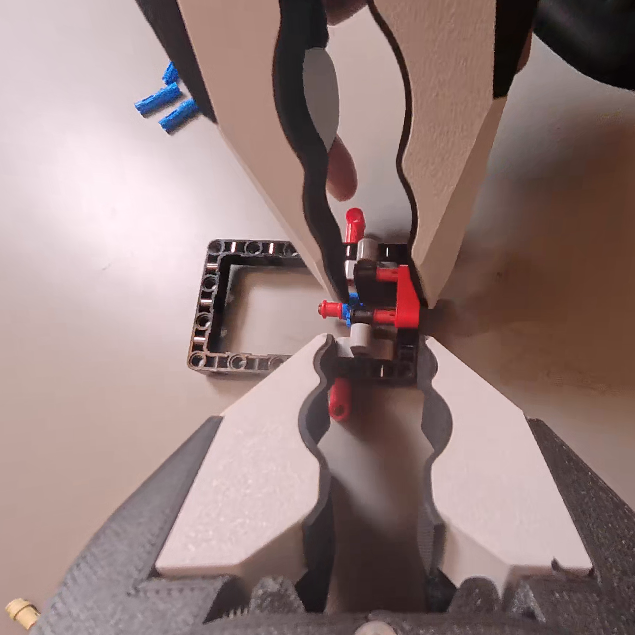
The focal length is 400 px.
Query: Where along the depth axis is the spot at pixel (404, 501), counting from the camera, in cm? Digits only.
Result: 13.0
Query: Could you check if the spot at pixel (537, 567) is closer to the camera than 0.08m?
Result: yes
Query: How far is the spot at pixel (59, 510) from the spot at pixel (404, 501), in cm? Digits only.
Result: 13.2
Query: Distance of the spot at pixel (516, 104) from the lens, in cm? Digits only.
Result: 19.0
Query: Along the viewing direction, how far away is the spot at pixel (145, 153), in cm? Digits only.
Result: 22.8
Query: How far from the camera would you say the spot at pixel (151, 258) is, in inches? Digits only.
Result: 7.9
